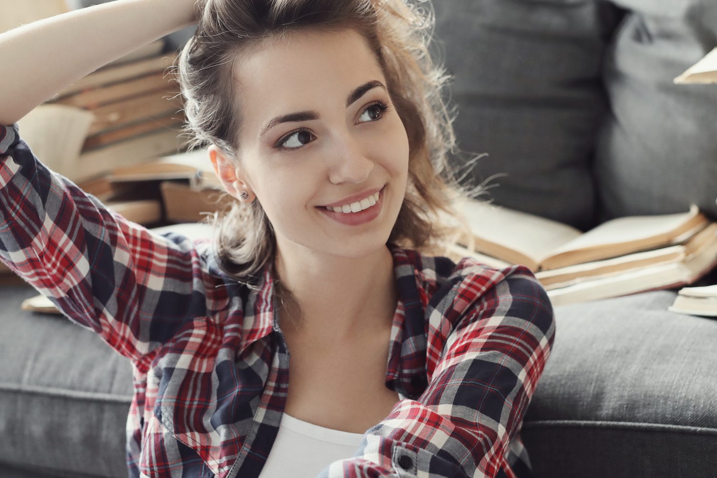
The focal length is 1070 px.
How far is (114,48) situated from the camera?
1.02 meters

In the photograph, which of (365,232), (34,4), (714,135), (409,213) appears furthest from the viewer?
(34,4)

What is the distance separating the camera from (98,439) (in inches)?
55.2

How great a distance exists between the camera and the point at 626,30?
1566 mm

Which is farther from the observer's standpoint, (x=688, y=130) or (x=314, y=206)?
(x=688, y=130)

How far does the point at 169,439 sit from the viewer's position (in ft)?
3.57

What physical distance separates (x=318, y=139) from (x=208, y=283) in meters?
0.24

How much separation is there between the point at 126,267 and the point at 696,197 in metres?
0.81

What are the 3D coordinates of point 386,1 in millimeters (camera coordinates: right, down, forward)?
(29, -248, 1112)

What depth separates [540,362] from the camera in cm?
101

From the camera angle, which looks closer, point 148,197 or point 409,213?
point 409,213

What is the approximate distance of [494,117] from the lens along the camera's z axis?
1.62m

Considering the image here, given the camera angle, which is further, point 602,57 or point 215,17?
point 602,57

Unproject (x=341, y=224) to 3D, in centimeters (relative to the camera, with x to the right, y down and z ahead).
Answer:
(-2, -1, 99)

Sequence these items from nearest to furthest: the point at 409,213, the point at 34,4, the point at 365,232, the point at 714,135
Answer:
the point at 365,232 → the point at 409,213 → the point at 714,135 → the point at 34,4

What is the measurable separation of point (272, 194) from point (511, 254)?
1.84 feet

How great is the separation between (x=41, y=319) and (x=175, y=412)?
528mm

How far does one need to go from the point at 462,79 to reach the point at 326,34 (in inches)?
26.0

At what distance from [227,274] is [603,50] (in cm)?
76

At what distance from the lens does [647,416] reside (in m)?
1.12

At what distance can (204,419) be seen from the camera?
1.08 metres

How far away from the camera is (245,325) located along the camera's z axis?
1.12 metres

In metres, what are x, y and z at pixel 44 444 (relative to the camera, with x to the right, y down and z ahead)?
(-0.41, 0.27, 1.44)
